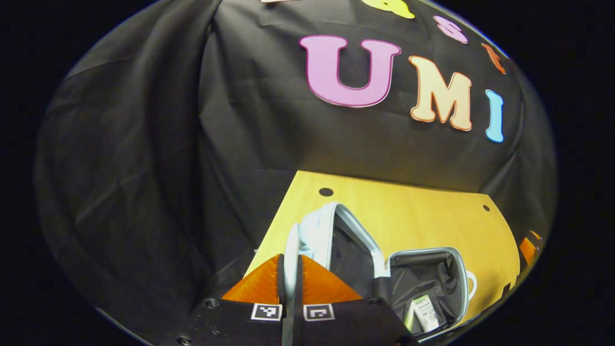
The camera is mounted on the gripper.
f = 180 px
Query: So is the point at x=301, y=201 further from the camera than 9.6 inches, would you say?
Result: Yes.
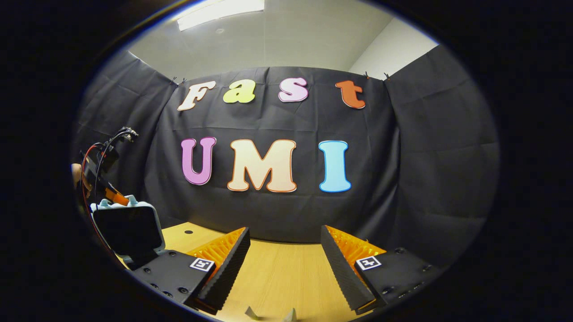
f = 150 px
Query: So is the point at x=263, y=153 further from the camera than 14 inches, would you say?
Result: Yes.
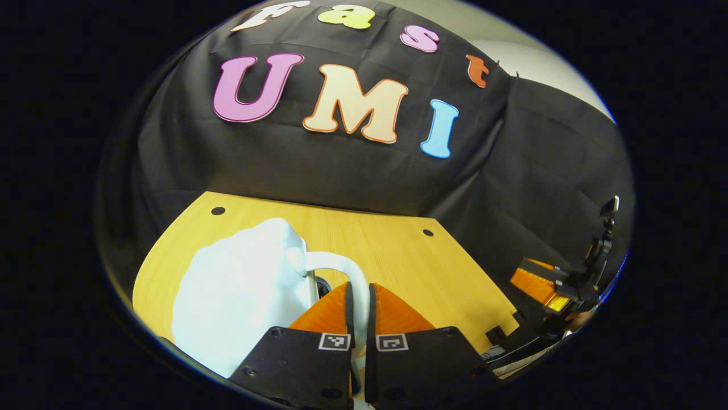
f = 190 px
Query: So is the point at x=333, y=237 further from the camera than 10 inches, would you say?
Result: Yes.
